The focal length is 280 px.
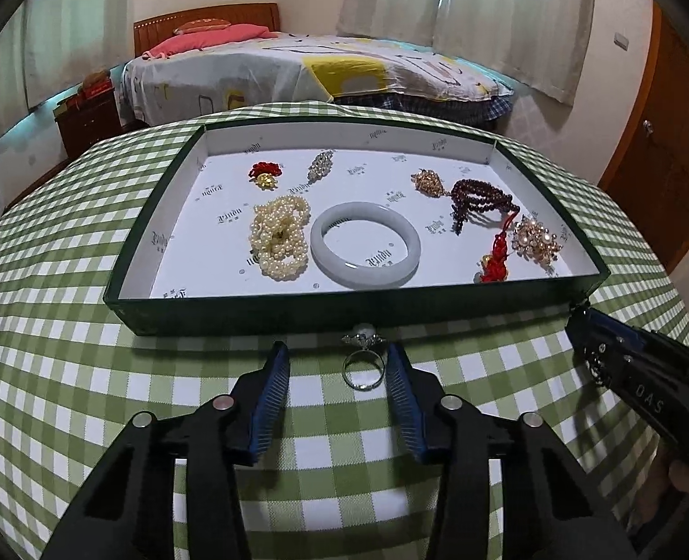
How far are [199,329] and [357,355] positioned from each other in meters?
0.078

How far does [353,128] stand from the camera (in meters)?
0.252

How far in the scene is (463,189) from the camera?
22.9 cm

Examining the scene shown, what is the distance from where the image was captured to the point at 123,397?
0.099 meters

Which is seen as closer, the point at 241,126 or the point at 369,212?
the point at 369,212

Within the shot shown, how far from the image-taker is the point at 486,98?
0.949 meters

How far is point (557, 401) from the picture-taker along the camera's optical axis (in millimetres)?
119

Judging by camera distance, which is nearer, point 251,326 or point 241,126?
point 251,326

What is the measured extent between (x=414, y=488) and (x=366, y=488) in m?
0.021

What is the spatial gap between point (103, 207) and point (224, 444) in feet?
0.854

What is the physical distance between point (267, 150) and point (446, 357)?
242mm

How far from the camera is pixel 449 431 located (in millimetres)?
68

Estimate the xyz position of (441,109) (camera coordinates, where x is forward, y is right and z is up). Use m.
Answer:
(0.751, 0.317, 0.552)

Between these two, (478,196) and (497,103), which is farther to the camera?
(497,103)

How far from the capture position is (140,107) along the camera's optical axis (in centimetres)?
106.0

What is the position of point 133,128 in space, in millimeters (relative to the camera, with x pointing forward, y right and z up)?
(1425, -1584, 1144)

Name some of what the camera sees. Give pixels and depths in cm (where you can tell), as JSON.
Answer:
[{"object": "tray", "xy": [230, 178], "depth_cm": 21.6}, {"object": "ring", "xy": [362, 364]}]

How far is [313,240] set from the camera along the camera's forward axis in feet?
0.541
